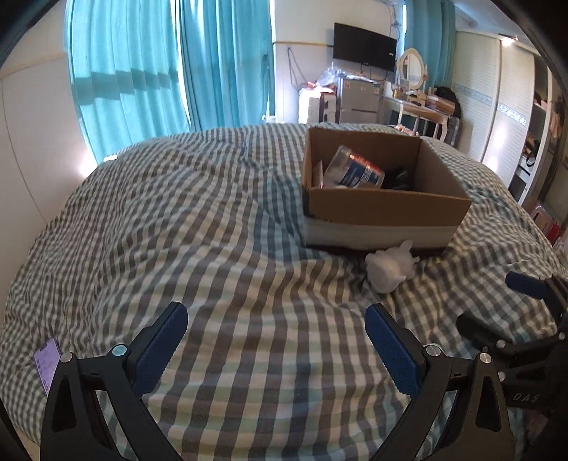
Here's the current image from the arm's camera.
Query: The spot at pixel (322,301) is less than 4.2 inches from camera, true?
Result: No.
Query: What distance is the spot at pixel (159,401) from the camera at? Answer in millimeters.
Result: 92 millimeters.
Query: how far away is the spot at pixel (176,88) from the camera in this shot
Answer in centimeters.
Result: 146.8 centimeters.
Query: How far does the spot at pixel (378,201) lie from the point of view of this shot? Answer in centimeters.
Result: 20.8 centimeters.
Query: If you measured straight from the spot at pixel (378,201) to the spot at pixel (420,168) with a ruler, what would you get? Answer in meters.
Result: 0.216 meters.
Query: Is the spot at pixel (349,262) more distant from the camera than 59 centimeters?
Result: No.
